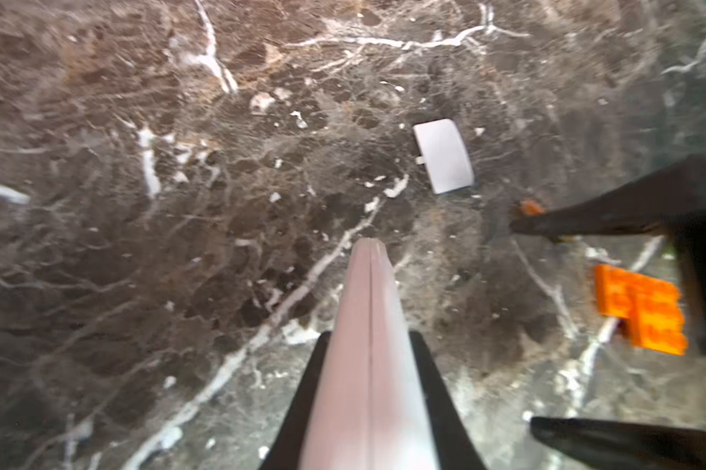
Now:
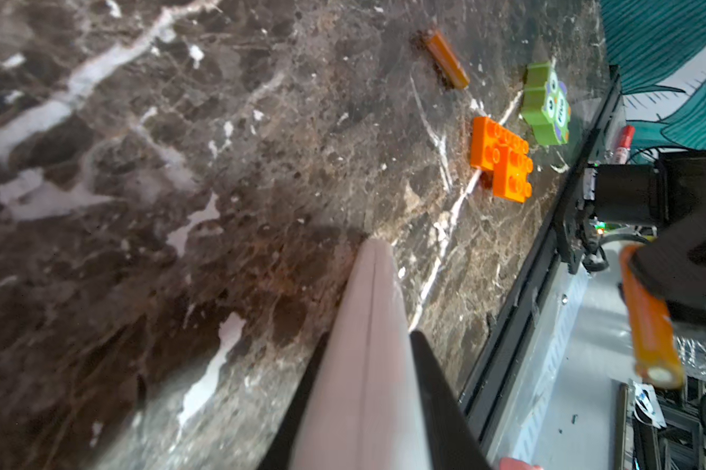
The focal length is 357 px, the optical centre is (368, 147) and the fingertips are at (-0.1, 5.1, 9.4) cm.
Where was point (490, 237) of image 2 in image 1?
[649, 395]
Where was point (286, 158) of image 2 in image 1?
[414, 310]
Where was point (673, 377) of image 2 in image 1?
out of view
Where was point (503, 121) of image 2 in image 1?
[639, 265]
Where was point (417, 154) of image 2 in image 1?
[529, 303]
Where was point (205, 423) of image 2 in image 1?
out of view
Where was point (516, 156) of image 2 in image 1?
[653, 304]
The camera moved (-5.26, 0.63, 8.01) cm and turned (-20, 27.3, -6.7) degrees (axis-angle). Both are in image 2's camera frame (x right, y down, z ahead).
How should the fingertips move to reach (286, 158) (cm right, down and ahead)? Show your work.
In image 1: (414, 310)
Lens distortion: small
With the camera's turn undone = (414, 310) rotated by (20, -27.3, 6.7) degrees = (229, 173)
Shift in x = 229 - 286 = -57 px
Pixels from centre = 229 - 368 = -139 px
Depth = (focal length * move right - pixels from centre * move ahead) / shift = (357 * (-5.26) - (-139) * 8.01) / (-57) = (-1877.82 - (-1113.39)) / (-57) = -764.43 / (-57) = 13.4 cm
Right of the camera = (x - centre x) * depth / focal length = (286 - 368) * 13.4 / 357 = -3.1 cm
Down from the camera = (y - centre y) * depth / focal length = (158 - 147) * 13.4 / 357 = 0.4 cm
Offset = (right, down, depth) - fingertips = (-3.1, 0.4, 13.4) - (-0.1, 5.1, 9.4) = (-3.0, -4.7, 4.0) cm
Would closing now pinch that exact spot? no
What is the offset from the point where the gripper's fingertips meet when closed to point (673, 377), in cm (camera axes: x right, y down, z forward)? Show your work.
In image 1: out of view, so can't triangulate
Estimated depth ≈ 9.4 cm
Right of the camera ≈ 8.1 cm
Down from the camera ≈ 5.7 cm
Offset = (right, down, depth) - fingertips = (8.1, 5.7, 9.4) - (-0.1, 5.1, 9.4) = (8.2, 0.6, 0.0) cm
Would closing now pinch that exact spot? no
